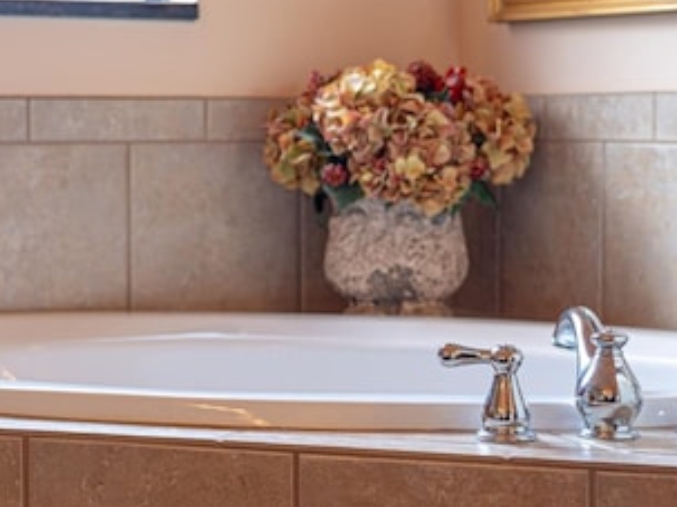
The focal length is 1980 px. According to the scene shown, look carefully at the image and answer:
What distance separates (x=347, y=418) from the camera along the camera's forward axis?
8.09ft

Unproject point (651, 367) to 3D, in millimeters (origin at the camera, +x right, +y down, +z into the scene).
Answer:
(481, 175, 3075)

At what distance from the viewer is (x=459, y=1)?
3.98 m

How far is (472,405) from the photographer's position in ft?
8.13

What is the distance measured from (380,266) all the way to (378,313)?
9 cm

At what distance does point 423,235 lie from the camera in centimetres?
365

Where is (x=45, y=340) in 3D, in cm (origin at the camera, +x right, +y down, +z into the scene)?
(-51, 15, 342)

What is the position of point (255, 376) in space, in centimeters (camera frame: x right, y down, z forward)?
(-14, 21, 344)

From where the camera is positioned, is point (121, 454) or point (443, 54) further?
point (443, 54)

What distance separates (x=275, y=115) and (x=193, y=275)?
0.34m

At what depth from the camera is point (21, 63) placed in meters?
3.58

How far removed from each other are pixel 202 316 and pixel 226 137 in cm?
40

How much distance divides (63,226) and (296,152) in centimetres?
45

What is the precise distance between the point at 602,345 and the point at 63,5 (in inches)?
59.1

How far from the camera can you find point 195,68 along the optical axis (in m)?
3.74

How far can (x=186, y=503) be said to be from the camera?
94.0 inches

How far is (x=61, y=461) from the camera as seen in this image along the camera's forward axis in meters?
2.43

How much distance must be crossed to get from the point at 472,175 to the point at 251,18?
545 mm

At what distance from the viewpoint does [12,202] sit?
3573 millimetres

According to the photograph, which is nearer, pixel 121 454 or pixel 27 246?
pixel 121 454

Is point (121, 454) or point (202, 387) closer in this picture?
point (121, 454)
